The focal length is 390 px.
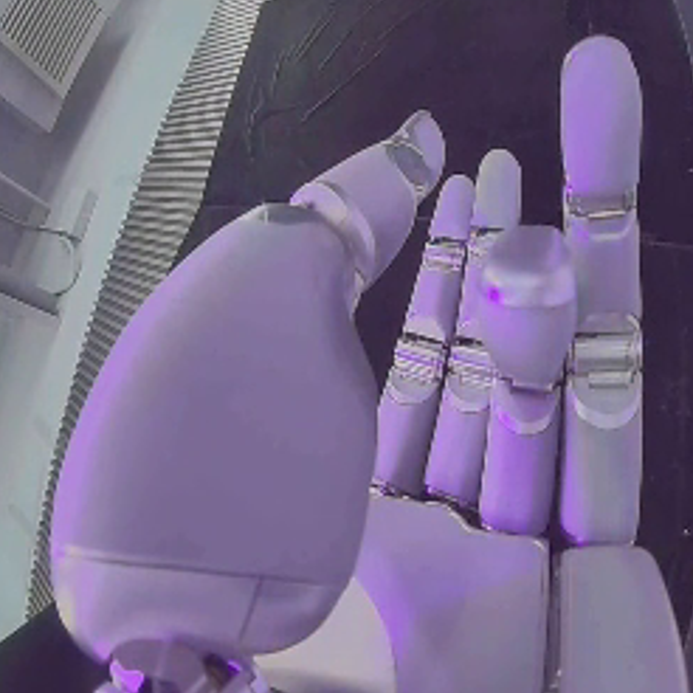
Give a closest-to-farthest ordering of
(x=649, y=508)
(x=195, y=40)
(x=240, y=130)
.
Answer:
(x=649, y=508) → (x=240, y=130) → (x=195, y=40)

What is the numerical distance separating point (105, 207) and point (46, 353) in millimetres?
555

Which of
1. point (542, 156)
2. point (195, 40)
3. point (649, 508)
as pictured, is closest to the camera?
point (649, 508)

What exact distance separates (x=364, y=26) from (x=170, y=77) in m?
0.896

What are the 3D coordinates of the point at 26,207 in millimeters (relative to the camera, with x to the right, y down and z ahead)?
(-1619, -501, 1456)

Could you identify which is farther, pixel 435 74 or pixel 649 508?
pixel 435 74

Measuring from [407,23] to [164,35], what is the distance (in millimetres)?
1212

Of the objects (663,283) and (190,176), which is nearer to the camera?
(663,283)

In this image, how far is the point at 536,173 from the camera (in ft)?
2.318

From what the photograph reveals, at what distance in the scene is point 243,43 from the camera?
1.187 m

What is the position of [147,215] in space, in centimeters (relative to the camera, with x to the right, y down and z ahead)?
(-71.4, -35.8, 121.2)

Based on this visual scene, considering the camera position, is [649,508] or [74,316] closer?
[649,508]

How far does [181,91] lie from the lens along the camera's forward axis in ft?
4.222

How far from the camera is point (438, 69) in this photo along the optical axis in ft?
2.769

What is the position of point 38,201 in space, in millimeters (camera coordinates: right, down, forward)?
(-1543, -522, 1461)

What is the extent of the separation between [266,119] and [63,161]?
4.154 feet

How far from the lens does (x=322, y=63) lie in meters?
0.992

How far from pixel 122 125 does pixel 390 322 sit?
4.672ft

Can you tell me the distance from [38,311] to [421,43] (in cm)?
168.6

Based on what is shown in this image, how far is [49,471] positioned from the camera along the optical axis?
1170 millimetres

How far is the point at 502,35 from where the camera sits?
797 millimetres

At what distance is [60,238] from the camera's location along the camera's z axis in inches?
55.13

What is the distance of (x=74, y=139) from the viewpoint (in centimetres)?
146.3
